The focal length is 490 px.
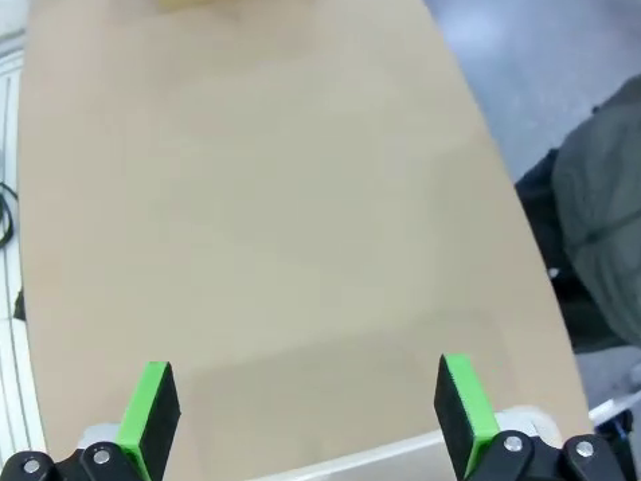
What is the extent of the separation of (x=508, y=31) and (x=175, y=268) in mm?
1812

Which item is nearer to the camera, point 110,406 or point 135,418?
point 135,418

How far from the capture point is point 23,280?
0.512 m

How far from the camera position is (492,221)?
21.42 inches

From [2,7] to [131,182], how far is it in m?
1.659

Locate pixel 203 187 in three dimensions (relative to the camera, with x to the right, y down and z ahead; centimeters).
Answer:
(-13.4, -6.1, 55.0)

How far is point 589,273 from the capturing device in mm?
643

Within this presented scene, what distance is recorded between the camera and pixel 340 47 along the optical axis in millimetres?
614

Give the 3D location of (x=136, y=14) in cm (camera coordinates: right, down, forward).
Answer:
(-26.7, -33.2, 63.3)

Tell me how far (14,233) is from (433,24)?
705 millimetres

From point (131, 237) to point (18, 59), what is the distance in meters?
0.552

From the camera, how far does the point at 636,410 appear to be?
4.098ft

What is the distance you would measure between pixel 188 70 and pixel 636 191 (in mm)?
586

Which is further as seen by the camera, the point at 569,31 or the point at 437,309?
the point at 569,31

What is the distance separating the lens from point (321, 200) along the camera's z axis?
547 mm

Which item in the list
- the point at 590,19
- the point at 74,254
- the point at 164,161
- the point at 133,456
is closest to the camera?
the point at 133,456

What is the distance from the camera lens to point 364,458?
38.6 cm

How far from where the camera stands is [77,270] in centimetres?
51.7

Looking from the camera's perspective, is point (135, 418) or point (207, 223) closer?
point (135, 418)

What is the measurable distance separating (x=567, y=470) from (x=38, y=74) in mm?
747

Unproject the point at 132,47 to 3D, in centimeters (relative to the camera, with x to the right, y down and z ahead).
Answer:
(-26.0, -26.8, 61.3)

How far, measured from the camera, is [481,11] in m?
1.823

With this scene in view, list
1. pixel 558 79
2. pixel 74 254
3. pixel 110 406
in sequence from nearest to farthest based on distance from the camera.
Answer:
1. pixel 110 406
2. pixel 74 254
3. pixel 558 79
